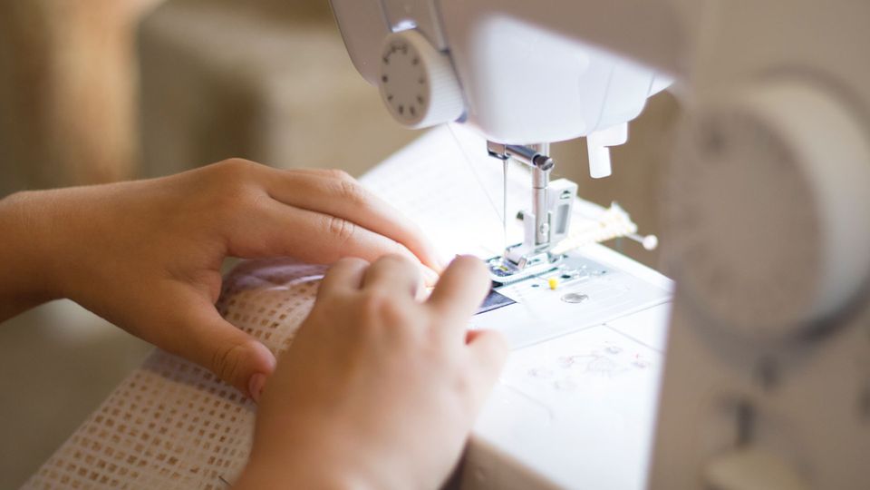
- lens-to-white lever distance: 17.3 in.
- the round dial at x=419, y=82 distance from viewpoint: 16.1 in.
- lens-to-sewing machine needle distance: 17.9 in.
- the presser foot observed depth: 17.4 in.
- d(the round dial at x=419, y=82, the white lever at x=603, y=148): 2.5 in.
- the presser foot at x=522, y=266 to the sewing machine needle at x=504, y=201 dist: 1.0 in.
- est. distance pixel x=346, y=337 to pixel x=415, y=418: 1.1 in.
